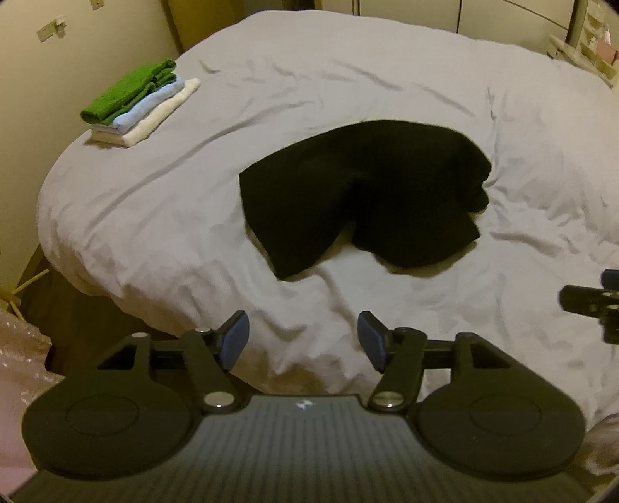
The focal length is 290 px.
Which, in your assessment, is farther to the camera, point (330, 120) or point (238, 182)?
point (330, 120)

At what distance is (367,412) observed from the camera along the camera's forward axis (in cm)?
5.6

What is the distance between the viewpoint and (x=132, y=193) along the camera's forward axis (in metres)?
0.509

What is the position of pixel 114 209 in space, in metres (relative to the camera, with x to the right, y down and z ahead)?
(-0.401, -0.081, 0.490)

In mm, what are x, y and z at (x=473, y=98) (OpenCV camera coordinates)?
(457, -420, 627)

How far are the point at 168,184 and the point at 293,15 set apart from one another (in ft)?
3.720

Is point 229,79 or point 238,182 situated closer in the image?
point 238,182

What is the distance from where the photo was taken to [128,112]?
575mm

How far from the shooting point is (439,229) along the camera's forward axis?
0.386 m

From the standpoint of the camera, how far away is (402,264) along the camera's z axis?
1.270ft

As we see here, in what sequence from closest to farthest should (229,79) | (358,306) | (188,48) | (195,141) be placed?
(358,306) < (195,141) < (229,79) < (188,48)

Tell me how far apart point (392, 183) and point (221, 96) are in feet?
1.849

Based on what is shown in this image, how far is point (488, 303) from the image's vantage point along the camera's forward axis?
0.353 metres

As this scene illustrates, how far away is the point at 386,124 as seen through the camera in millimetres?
445

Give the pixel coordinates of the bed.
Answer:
[348, 77]

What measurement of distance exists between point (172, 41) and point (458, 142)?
7.210 feet

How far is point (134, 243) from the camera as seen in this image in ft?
1.478

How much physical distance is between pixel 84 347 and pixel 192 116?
1207mm
